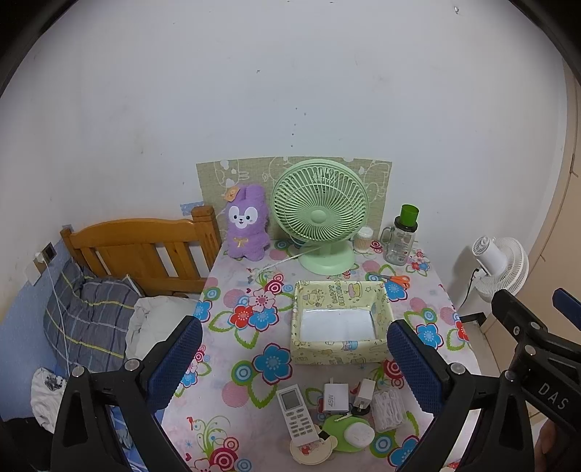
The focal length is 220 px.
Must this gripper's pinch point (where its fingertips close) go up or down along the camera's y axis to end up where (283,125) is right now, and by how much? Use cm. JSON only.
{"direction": "up", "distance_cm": 38.7}

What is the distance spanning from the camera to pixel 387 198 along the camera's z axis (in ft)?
2.197

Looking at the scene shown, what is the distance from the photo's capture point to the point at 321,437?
0.287 m

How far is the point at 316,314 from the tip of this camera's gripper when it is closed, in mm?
403

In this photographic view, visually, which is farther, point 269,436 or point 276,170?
point 276,170

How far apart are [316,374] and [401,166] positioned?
0.624 metres

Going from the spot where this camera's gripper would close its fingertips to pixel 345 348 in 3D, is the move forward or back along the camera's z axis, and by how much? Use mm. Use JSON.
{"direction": "forward", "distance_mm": 228}

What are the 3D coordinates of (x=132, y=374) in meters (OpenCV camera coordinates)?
(-0.060, 0.045, 0.058)

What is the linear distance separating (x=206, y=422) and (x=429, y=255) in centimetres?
94.9

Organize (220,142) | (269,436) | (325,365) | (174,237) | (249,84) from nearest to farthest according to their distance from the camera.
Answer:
(269,436) < (325,365) < (249,84) < (220,142) < (174,237)

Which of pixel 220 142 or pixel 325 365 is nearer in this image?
pixel 325 365

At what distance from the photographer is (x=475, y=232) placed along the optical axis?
73.4cm

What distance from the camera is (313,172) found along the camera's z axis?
42.2cm

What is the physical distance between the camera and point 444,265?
0.849m

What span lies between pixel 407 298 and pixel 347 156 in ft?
1.438

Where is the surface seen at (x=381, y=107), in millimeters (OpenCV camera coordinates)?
(246, -411, 491)

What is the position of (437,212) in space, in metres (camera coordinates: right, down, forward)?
(0.533, -0.153, 0.690)

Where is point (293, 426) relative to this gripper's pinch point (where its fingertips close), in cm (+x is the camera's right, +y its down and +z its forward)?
(0.1, 26.1, 16.7)

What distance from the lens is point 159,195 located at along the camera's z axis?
65.9cm

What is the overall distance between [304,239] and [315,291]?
13.6 cm

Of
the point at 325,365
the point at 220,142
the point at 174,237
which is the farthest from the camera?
the point at 174,237

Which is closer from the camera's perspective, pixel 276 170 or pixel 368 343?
pixel 368 343

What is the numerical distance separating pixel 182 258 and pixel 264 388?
0.611 m

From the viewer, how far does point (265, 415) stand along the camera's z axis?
33.6cm

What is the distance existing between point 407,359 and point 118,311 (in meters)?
1.009

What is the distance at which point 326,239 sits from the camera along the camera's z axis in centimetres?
52.2

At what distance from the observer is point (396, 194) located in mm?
661
